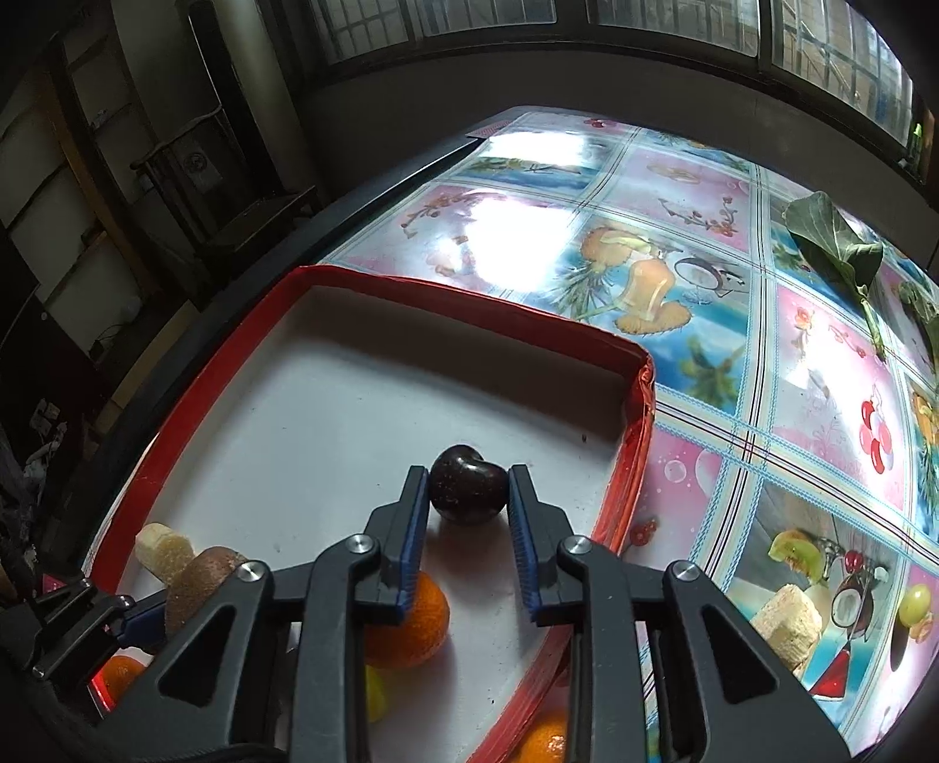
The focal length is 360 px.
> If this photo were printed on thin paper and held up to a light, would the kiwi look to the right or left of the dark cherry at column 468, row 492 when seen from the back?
Right
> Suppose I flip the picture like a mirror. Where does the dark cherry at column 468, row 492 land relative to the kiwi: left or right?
Left
